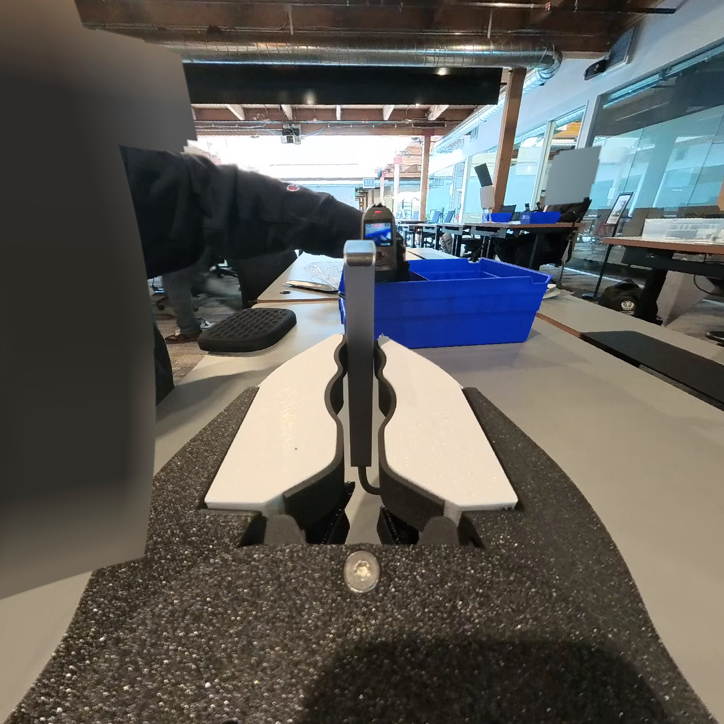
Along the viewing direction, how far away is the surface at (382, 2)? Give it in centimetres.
about 348.9 centimetres
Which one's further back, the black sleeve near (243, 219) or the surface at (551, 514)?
the black sleeve near (243, 219)
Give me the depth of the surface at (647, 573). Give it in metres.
about 0.168 metres
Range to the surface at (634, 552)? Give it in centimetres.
about 17.9 centimetres
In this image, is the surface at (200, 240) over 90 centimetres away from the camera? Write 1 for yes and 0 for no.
0
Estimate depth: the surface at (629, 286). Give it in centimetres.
about 218.0 centimetres
